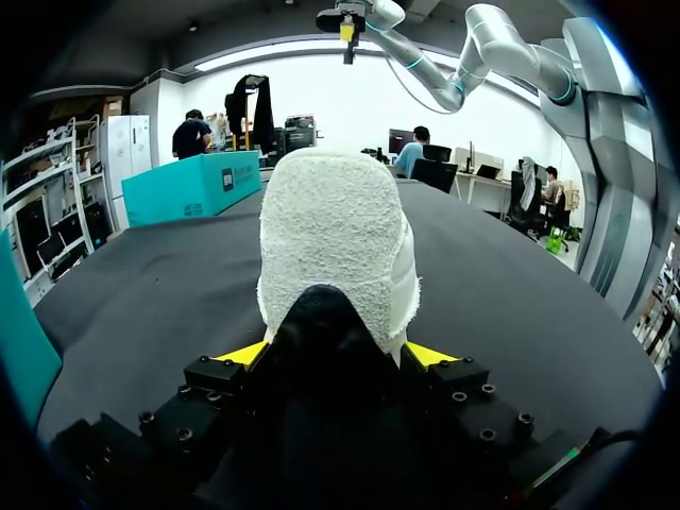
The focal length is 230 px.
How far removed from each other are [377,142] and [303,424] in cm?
325.3

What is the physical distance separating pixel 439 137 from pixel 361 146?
3.919ft

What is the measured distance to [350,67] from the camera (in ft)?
7.485

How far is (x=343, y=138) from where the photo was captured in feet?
9.056

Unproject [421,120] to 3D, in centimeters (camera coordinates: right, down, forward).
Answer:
(119.9, -201.7, 261.9)

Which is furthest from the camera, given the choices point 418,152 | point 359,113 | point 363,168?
point 359,113

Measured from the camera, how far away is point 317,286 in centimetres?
8.4

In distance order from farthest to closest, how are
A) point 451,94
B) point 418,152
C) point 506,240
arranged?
1. point 418,152
2. point 451,94
3. point 506,240

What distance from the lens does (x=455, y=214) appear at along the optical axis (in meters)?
0.447

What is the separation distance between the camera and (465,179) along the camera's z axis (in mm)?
2685

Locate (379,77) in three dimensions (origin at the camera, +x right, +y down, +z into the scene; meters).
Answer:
(0.590, -2.590, 2.344)

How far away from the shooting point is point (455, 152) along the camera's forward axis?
2.778 metres

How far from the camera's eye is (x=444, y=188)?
201.2 centimetres

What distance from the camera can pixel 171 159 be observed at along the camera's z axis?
8.125 ft

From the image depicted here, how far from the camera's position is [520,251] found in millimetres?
277

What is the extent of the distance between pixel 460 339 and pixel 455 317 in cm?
2.5

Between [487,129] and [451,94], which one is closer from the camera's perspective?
[451,94]

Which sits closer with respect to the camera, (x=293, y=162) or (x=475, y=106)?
(x=293, y=162)

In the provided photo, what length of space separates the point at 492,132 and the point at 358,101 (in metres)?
2.242

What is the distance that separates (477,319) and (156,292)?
1.012 ft

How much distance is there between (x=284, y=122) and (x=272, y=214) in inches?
126.58

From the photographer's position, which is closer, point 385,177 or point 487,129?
point 385,177

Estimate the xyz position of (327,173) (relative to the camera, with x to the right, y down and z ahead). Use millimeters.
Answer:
(-4, -32, 79)
